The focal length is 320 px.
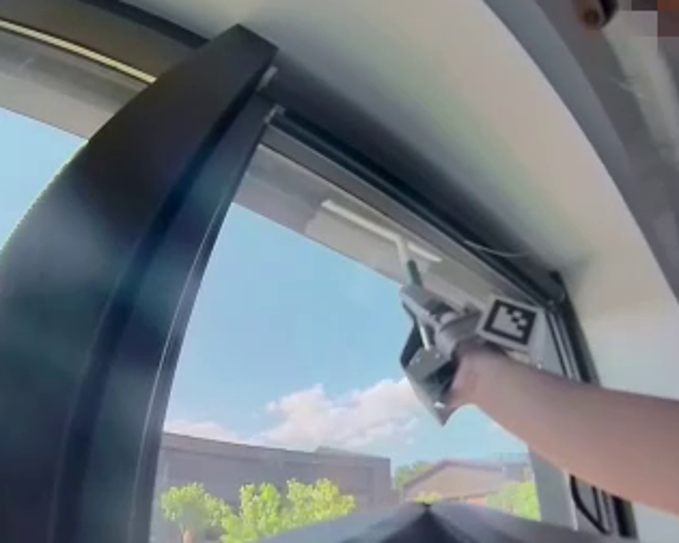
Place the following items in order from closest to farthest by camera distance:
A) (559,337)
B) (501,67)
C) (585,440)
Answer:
(585,440) → (501,67) → (559,337)

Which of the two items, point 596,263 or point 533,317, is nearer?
point 533,317

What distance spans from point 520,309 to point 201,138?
37.1 centimetres

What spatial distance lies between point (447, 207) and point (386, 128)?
0.18 metres

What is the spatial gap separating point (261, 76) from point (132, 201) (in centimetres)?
28.4

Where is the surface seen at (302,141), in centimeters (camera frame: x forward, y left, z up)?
(47.0, 5.4, 18.5)

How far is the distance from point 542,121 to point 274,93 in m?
0.46

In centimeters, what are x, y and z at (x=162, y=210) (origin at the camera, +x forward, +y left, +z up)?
(24.2, 13.1, 4.9)

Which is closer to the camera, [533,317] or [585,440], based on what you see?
[585,440]

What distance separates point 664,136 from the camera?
60.4 cm

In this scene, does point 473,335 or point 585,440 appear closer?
point 585,440

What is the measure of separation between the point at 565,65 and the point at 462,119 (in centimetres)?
31.5

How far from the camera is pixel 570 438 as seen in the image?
8.40 inches

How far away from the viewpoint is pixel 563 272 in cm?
78.1

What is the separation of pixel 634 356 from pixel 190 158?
0.86m

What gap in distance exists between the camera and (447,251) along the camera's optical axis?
0.61 m

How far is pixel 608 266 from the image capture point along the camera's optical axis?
66.8 cm

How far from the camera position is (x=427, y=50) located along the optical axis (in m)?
0.47

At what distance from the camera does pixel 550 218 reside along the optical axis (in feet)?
2.22

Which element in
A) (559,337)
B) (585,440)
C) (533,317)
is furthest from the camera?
(559,337)

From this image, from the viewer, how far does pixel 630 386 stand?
50.6 centimetres

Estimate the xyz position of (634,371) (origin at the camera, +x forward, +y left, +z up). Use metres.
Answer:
(0.511, -0.648, -0.193)

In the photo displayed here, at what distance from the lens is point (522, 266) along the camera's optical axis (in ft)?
2.20
